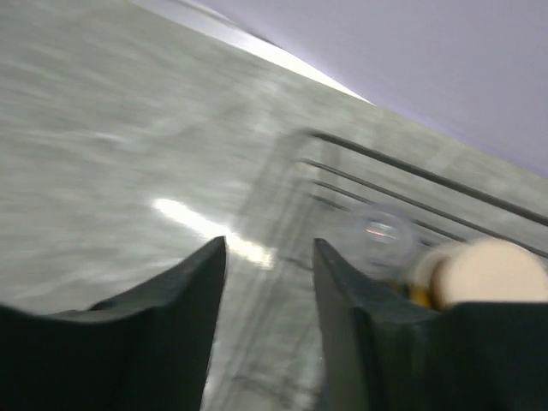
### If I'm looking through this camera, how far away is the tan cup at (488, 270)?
20.4 cm

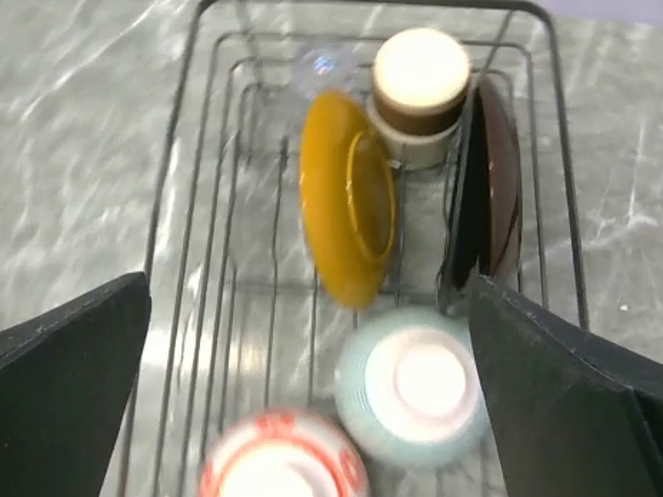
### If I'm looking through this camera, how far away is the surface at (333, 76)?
39.1 cm

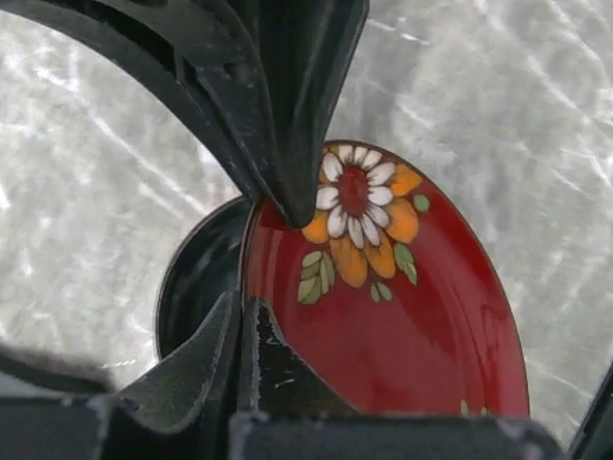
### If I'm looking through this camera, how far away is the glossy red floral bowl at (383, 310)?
21.6 cm

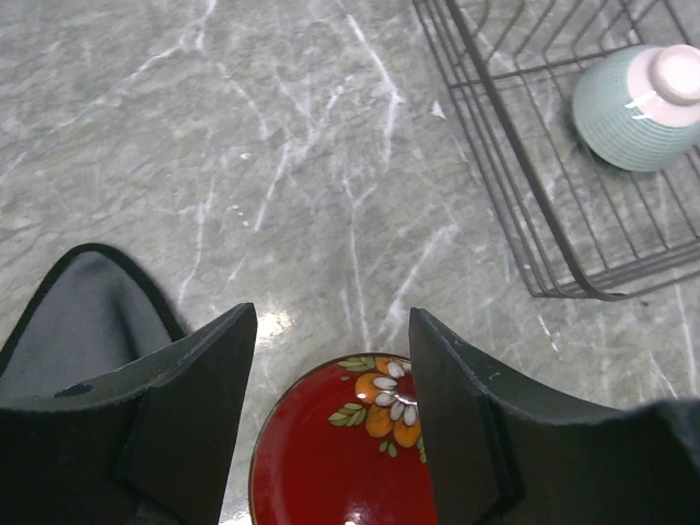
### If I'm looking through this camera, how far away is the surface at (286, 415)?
27.9 cm

